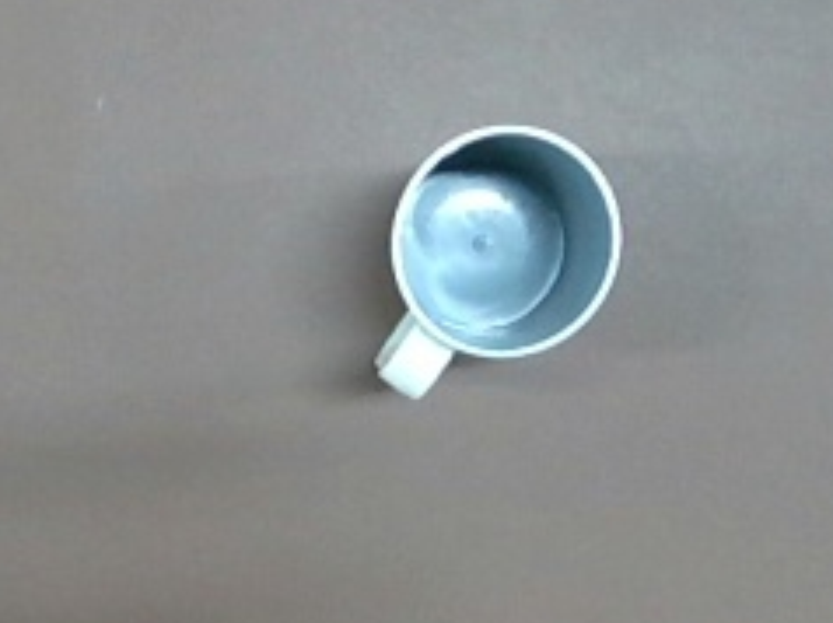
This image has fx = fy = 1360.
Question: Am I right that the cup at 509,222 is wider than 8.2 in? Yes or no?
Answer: No.

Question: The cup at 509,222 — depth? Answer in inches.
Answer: I'd say 23 in.

